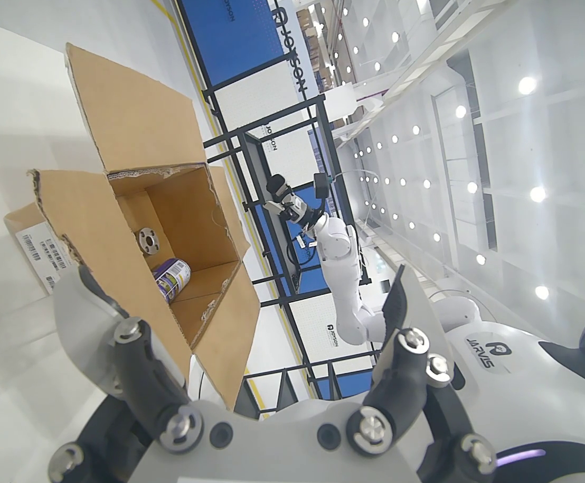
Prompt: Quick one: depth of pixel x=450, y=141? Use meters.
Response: 4.661 m

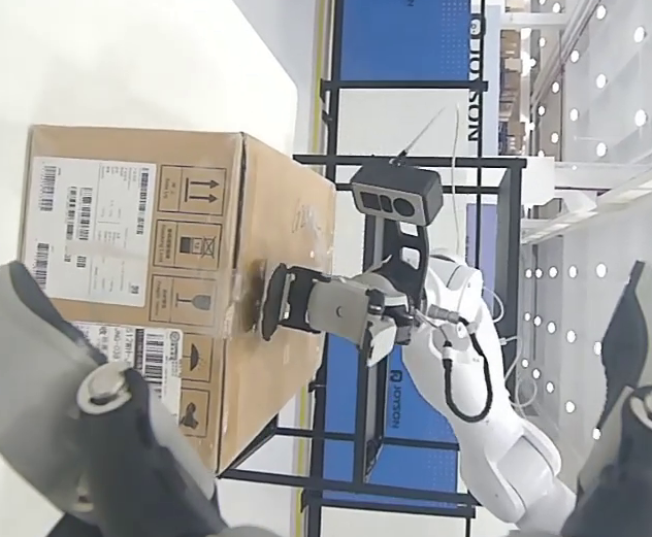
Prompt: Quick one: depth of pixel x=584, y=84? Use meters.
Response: 5.016 m

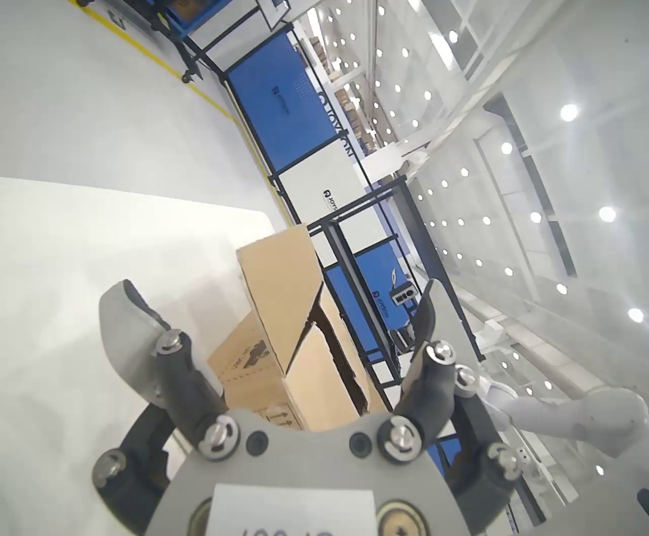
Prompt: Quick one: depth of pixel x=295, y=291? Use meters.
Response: 0.307 m

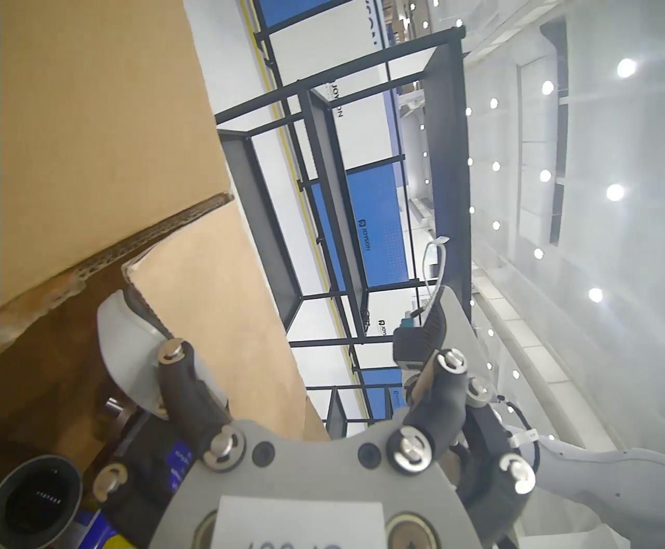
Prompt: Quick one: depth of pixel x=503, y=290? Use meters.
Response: 4.984 m

